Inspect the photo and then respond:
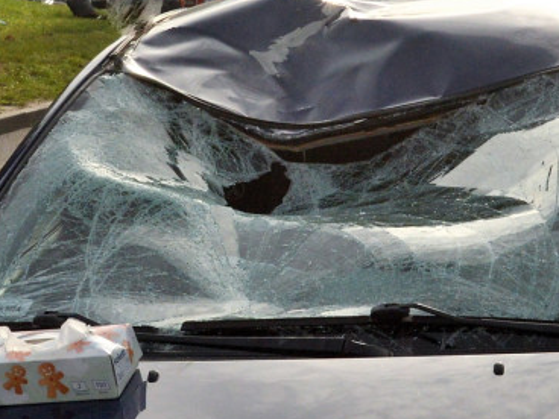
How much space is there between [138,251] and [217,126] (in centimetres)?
39

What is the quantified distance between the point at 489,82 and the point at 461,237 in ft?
1.46

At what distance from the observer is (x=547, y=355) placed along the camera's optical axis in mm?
2785

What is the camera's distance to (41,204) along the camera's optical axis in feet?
11.2

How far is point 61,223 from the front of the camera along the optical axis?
132 inches

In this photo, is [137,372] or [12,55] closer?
[137,372]

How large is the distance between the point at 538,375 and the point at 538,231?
22.4 inches

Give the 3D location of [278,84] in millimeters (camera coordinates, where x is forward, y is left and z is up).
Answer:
(3549, 2, 276)

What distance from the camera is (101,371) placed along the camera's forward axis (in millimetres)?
2629

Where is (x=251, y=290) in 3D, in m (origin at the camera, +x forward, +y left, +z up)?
(3.09, 0.05, -0.15)

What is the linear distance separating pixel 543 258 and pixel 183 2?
11.3 meters

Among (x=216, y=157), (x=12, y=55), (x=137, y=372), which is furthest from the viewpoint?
(x=12, y=55)

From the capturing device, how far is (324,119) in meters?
3.43

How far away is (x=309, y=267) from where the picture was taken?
3.15 m

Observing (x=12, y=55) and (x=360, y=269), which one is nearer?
(x=360, y=269)

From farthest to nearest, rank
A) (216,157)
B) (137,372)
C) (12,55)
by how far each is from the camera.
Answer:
(12,55) > (216,157) > (137,372)

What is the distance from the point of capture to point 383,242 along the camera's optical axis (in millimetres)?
3208

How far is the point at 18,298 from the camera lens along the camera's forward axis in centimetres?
311

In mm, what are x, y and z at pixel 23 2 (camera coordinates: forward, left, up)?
(24102, 3840, 3110)

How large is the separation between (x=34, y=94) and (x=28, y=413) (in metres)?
12.6

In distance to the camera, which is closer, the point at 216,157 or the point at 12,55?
the point at 216,157

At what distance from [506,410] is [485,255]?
2.03ft

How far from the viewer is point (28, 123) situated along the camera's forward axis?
14.0 m
